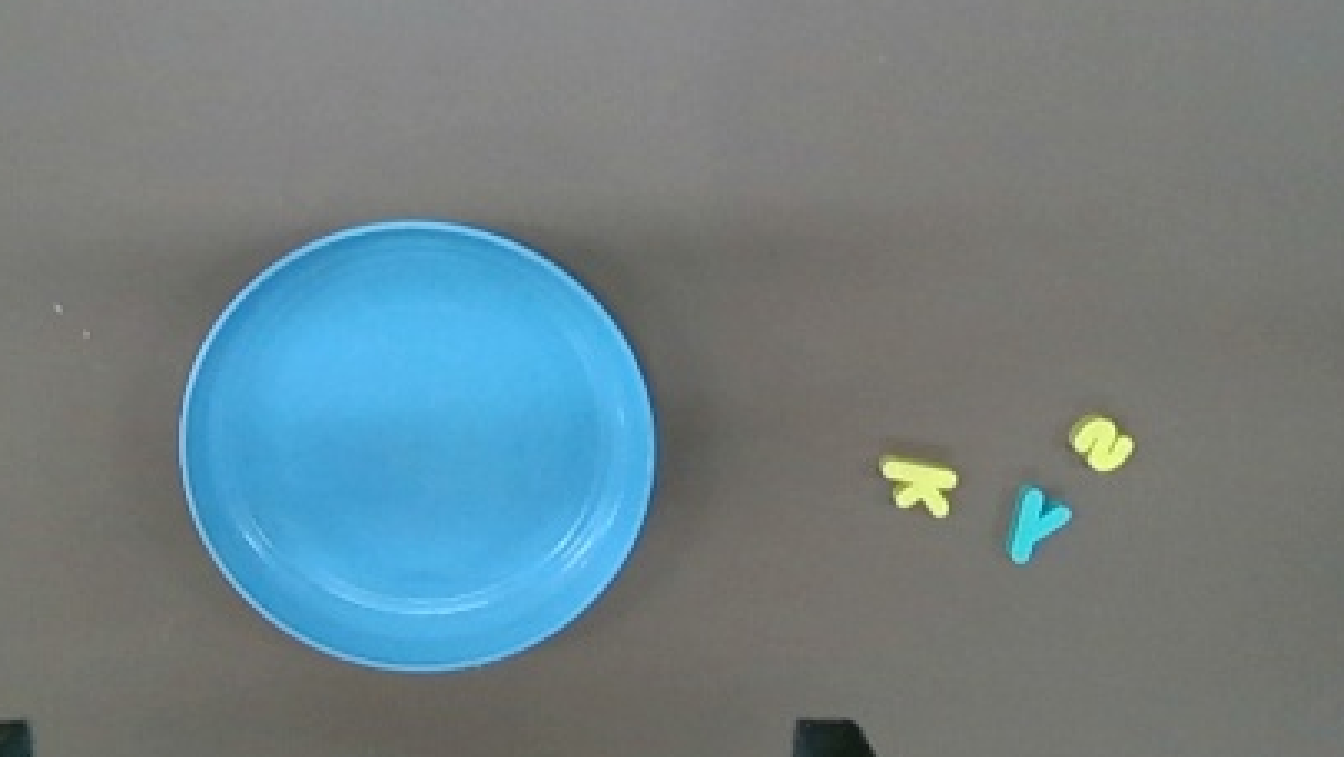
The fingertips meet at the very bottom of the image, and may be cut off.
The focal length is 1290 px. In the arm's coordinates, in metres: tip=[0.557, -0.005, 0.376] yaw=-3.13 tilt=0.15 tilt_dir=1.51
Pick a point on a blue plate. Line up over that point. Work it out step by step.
Blue plate: pixel (416, 439)
Where the gripper would land: (482, 191)
Gap right in the picture ≈ -0.031 m
Gap up in the picture ≈ -0.107 m
Picture right, in the arm's axes = (cos(yaw), sin(yaw)) = (cos(-3.13), sin(-3.13)) = (-1.000, -0.012)
Picture up, in the arm's axes = (-sin(yaw), cos(yaw)) = (0.012, -1.000)
Move = gap right · picture right + gap up · picture up = -0.031 · (-1.000, -0.012) + (-0.107) · (0.012, -1.000) = (0.030, 0.107) m
Target = tip + move = (0.557, -0.005) + (0.030, 0.107) = (0.587, 0.102) m
Distance to move = √(0.030² + 0.107²) = 0.111 m
Lined up before the move (within 0.02 m)? 0.111 ≥ 0.02, so no
